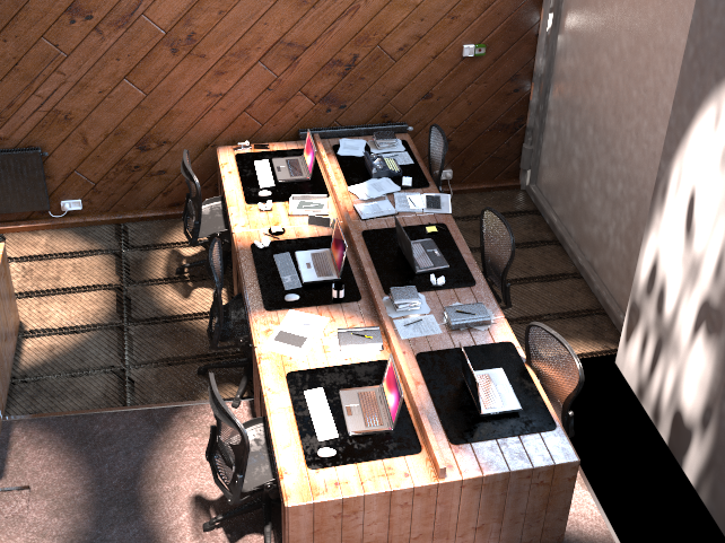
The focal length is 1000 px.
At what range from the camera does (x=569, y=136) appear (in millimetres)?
8738

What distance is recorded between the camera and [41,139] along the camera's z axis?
8.54 m

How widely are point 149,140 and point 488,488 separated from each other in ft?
15.0

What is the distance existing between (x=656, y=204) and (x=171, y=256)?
4.19 metres

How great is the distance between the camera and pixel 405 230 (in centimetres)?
780

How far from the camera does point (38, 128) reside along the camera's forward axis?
848 cm

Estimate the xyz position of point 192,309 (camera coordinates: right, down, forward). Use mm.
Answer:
(-1362, 306, 8131)

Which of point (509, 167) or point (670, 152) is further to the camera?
point (509, 167)

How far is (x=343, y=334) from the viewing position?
668 cm

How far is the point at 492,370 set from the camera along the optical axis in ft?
21.1

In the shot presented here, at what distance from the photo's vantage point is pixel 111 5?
799cm

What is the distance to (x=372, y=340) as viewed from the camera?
6.64 metres

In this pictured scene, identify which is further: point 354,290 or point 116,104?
point 116,104

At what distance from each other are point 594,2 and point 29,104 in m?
4.71

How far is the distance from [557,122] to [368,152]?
175 centimetres

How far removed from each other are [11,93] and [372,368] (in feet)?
13.1

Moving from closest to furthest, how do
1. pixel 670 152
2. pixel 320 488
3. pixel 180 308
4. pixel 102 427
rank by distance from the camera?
pixel 320 488
pixel 670 152
pixel 102 427
pixel 180 308

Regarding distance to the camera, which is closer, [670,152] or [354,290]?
[670,152]

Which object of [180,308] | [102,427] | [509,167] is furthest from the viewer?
[509,167]

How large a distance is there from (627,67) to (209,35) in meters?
3.41

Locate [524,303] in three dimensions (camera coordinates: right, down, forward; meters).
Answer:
(1.35, 0.26, 8.32)

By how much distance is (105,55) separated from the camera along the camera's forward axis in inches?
324

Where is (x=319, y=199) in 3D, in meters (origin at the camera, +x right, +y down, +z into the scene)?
(-0.35, -0.59, 8.14)
